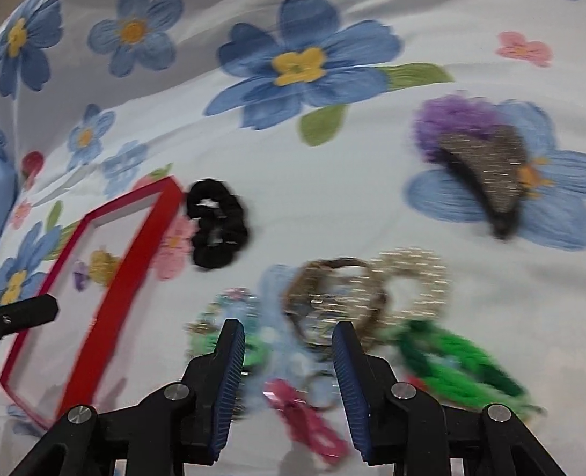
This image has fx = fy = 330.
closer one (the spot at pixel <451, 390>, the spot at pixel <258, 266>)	the spot at pixel <451, 390>
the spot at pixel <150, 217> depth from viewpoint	30.6 centimeters
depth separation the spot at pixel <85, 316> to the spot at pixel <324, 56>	10.9 centimeters
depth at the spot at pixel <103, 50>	43.7 centimeters
